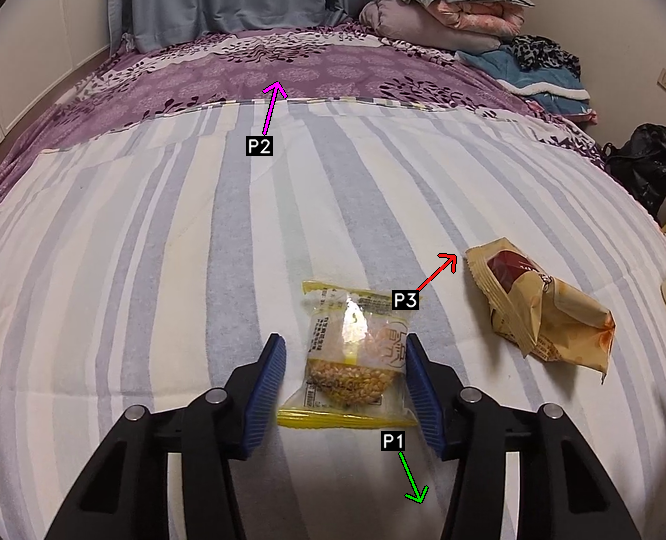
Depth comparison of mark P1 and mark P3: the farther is mark P3.
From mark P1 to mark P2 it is 65.3cm.
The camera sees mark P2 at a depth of 49.7cm.
